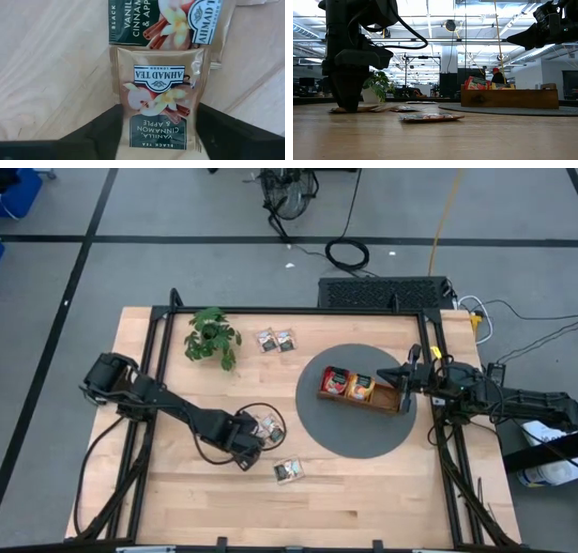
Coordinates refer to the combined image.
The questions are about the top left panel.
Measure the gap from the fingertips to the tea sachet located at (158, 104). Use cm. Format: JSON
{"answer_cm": 2.5}

